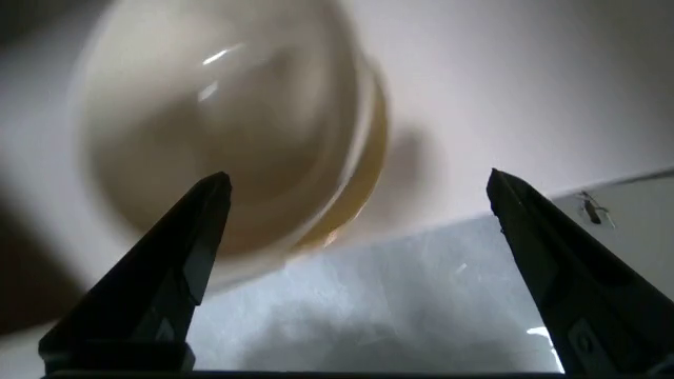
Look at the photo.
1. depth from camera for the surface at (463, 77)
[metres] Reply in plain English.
Estimated at 0.212 m.
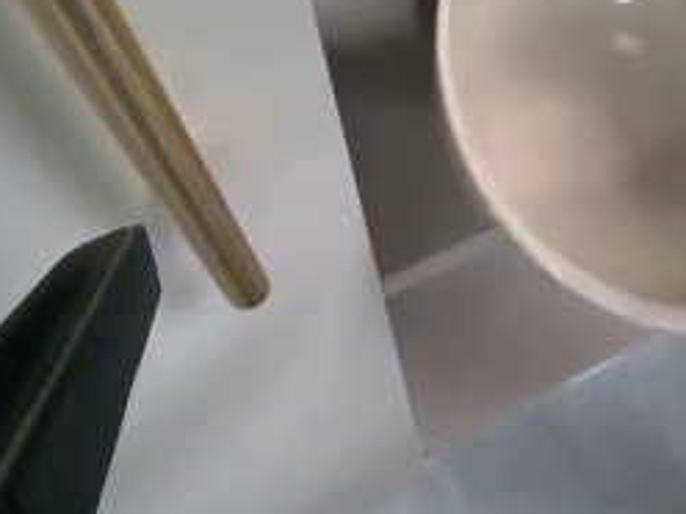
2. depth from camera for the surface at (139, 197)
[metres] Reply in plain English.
Estimated at 0.224 m.
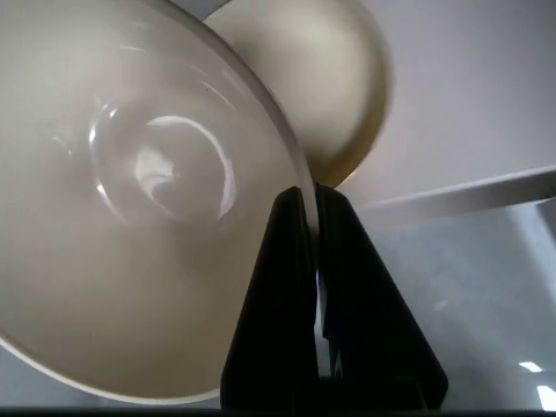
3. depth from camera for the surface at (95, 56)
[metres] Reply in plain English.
Estimated at 0.151 m.
